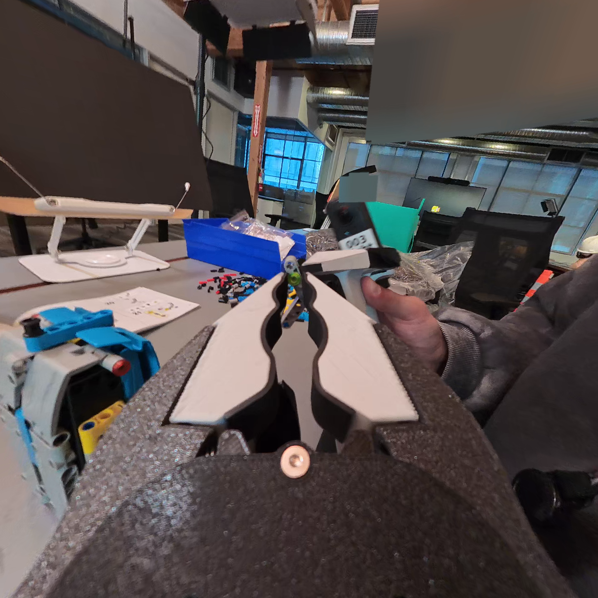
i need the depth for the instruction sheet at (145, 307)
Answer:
Estimated at 0.397 metres.
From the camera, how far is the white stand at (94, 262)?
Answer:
Close to 0.523 metres.
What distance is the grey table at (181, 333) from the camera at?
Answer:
About 0.355 metres from the camera.
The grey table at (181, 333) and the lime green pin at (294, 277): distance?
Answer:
They're about 0.273 metres apart.
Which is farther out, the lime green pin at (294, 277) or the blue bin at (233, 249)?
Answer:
The blue bin is the more distant one.
